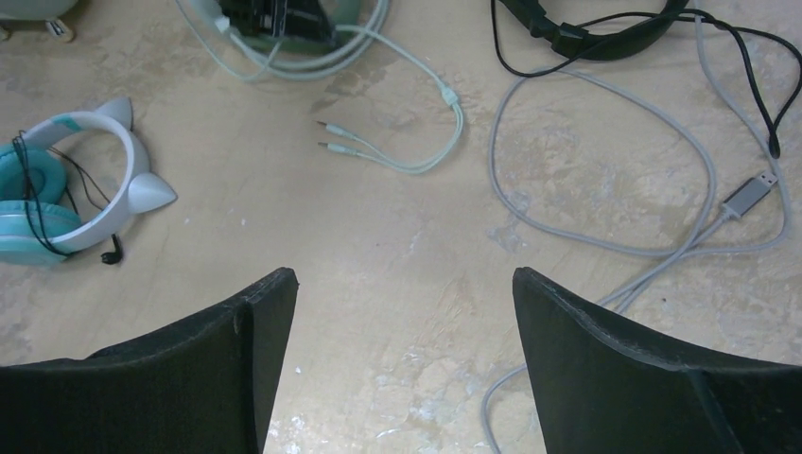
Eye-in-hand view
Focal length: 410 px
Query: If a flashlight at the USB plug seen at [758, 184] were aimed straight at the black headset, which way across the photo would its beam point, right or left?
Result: left
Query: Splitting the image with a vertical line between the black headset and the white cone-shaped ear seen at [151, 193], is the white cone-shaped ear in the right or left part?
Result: left
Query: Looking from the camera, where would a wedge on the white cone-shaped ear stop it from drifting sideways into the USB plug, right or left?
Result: right
